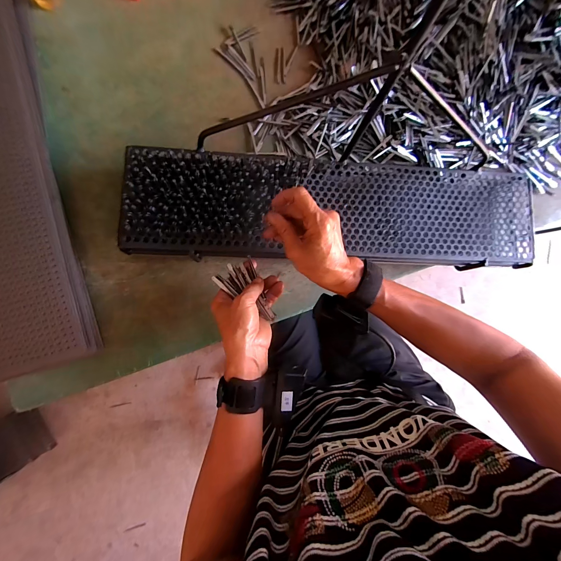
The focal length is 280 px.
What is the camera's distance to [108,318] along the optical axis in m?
0.419

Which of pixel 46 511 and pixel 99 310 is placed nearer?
pixel 99 310

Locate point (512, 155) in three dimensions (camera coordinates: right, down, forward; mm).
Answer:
(407, -218, 490)

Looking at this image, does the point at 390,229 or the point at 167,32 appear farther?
the point at 167,32

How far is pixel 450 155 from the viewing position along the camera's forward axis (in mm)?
486

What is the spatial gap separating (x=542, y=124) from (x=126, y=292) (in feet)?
2.425

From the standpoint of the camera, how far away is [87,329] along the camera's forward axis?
39.4cm

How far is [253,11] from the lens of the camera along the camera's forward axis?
48.2 centimetres

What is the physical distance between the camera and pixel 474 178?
16.81 inches

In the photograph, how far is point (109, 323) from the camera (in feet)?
1.370

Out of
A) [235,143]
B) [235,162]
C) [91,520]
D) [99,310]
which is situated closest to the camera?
[235,162]

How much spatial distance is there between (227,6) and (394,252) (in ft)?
1.630

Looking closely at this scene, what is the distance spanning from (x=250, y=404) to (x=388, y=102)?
19.99 inches

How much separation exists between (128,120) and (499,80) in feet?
1.953

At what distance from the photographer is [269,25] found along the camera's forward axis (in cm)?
48.6

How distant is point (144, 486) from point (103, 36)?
1.167 metres

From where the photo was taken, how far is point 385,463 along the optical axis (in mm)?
249

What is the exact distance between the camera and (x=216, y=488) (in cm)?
28.4

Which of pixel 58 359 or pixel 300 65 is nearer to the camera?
pixel 58 359

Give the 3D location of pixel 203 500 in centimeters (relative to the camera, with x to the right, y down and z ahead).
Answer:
(-7.7, 22.1, 28.1)

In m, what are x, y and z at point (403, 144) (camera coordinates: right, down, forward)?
(0.206, -0.229, 0.470)

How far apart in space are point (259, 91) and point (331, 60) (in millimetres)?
133

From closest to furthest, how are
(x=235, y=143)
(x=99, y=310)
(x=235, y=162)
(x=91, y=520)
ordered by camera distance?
1. (x=235, y=162)
2. (x=99, y=310)
3. (x=235, y=143)
4. (x=91, y=520)
